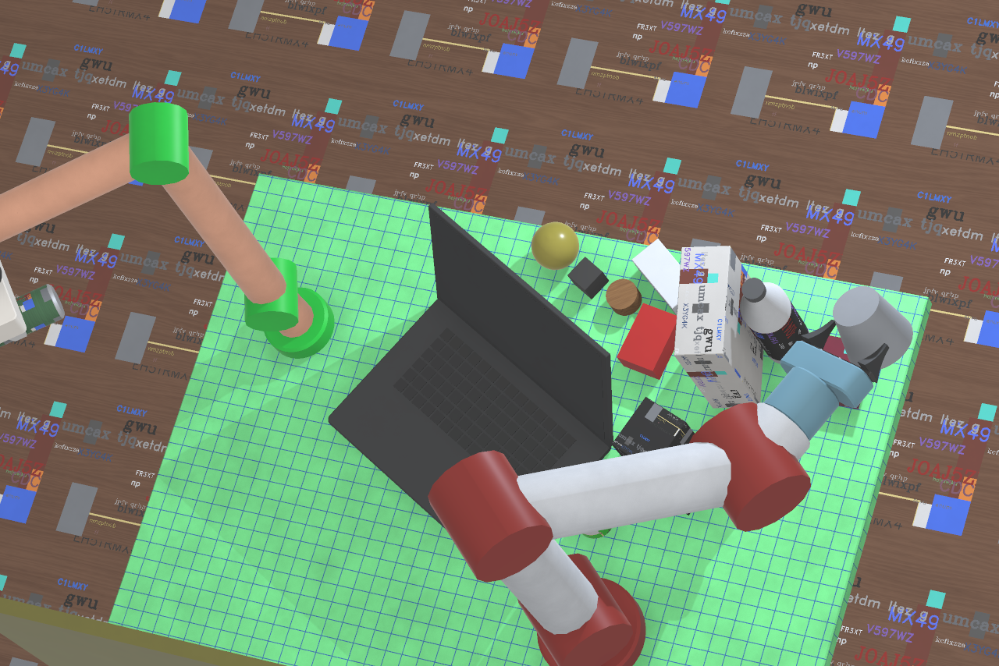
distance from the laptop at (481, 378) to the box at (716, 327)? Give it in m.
0.43m
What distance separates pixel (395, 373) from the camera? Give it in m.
5.23m
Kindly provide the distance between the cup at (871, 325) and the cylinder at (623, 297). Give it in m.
0.57m
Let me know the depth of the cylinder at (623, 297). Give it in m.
5.15m
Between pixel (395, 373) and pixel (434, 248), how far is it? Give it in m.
0.20m
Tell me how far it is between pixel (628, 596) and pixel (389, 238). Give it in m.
0.68m
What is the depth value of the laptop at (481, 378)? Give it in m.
5.19m
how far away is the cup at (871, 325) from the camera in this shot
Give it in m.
4.66m
